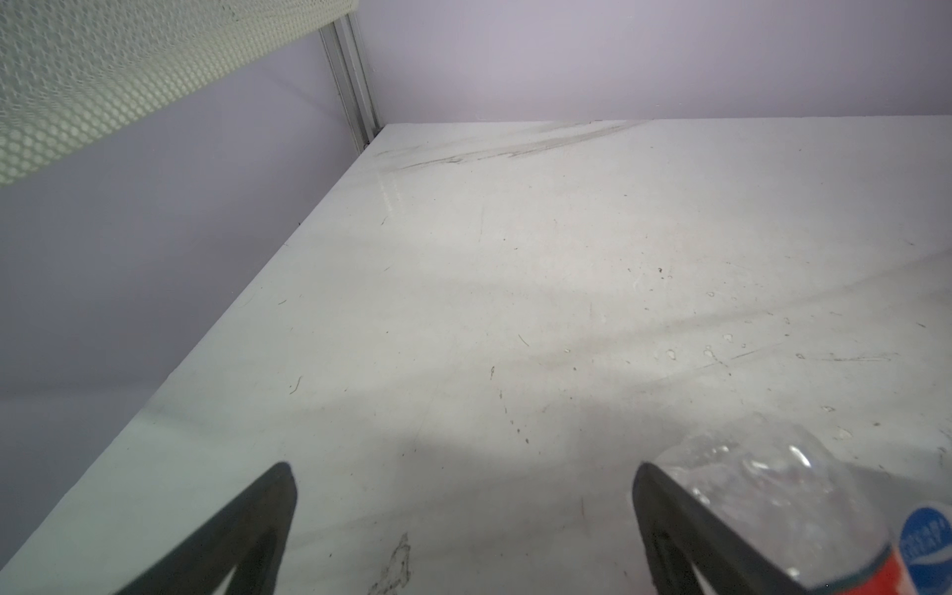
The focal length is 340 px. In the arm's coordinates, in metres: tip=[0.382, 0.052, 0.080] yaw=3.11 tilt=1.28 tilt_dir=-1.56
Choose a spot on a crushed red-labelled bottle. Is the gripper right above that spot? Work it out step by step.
Crushed red-labelled bottle: pixel (772, 479)
Spot straight below the gripper: (482, 542)
Error right in the image ≈ 0.121 m
Error up in the image ≈ 0.017 m
Image right, in the arm's axes = (cos(yaw), sin(yaw)) = (cos(3.11), sin(3.11)) = (-1.000, 0.032)
Image up, in the arm's axes = (-sin(yaw), cos(yaw)) = (-0.032, -1.000)
Move = error right · image right + error up · image up = 0.121 · (-1.000, 0.032) + 0.017 · (-0.032, -1.000) = (-0.122, -0.013) m
Goal = tip + move = (0.382, 0.052) + (-0.122, -0.013) = (0.260, 0.039) m
Distance to move = √((-0.122)² + (-0.013)²) = 0.123 m
Lined up (within 0.02 m)? 0.123 ≥ 0.02, so no
